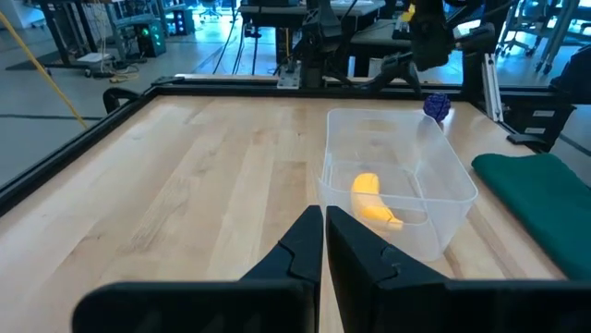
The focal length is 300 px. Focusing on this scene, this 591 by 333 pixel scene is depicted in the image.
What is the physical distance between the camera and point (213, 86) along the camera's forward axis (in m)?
0.694

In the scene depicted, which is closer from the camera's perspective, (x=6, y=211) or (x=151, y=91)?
(x=6, y=211)

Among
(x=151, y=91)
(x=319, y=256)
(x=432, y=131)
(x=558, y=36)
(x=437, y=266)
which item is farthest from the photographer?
(x=558, y=36)

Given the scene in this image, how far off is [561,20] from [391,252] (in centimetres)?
472.6

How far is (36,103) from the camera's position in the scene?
2.881 meters

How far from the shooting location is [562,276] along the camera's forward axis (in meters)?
0.274

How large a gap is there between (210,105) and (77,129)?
240.4cm

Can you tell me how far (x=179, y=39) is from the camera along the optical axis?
5.172 metres

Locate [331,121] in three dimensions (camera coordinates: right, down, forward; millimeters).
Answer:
(46, -65, 407)

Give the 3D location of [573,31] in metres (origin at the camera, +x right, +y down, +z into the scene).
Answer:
(3.102, -1.543, 3.336)

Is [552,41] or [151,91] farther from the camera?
[552,41]

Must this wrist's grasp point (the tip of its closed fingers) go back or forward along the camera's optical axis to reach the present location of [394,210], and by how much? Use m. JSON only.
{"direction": "forward", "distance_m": 0.148}

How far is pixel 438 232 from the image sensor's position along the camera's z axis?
0.886ft

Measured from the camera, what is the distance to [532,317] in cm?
3.6

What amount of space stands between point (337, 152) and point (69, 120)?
9.649 ft

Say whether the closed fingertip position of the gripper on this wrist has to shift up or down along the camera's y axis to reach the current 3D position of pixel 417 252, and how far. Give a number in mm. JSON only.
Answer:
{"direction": "down", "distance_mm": 61}

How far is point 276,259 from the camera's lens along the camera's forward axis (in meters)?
0.067

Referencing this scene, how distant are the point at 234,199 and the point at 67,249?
172 mm

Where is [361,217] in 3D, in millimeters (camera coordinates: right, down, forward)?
(58, 44, 273)

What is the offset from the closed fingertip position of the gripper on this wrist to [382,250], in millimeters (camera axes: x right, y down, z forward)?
(10, 0, -38)

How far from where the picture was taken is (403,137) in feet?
1.383

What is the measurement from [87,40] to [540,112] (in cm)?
464.9

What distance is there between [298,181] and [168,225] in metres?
0.167

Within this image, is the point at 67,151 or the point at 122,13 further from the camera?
the point at 122,13

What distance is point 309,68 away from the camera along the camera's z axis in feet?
2.172

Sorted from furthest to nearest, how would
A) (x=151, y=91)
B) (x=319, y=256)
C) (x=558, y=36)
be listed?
1. (x=558, y=36)
2. (x=151, y=91)
3. (x=319, y=256)

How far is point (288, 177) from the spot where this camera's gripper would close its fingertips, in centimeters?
30.1
